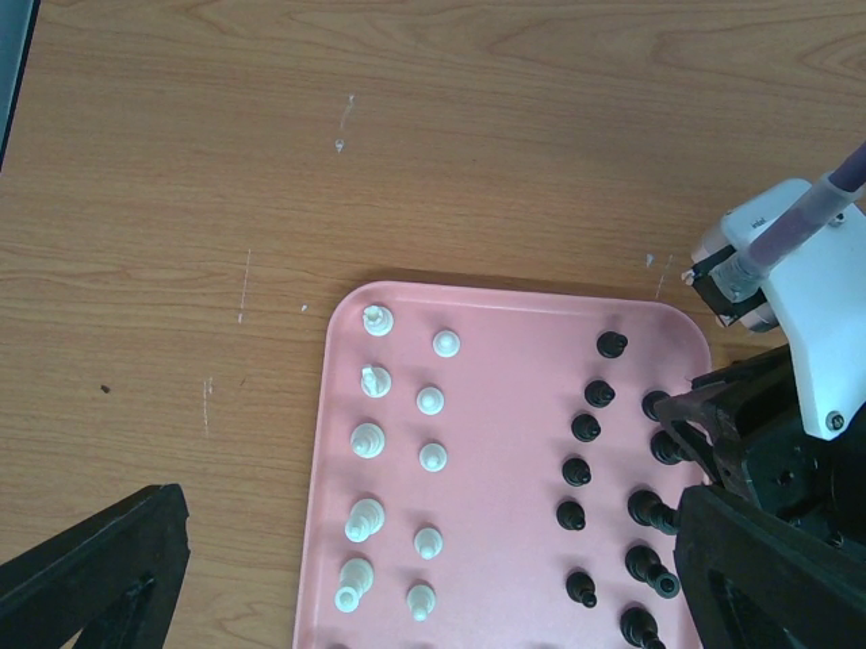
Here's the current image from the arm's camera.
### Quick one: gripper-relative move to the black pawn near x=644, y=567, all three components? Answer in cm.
11.7cm right, 16.8cm down, 13.4cm forward

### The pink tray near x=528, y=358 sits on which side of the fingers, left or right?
right

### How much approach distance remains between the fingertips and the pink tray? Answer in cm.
roughly 20.3cm

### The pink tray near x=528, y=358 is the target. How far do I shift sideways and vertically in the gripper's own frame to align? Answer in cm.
5.7cm right, 7.7cm down

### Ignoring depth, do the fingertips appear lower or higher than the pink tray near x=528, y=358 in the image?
lower

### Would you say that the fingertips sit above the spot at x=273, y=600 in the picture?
yes

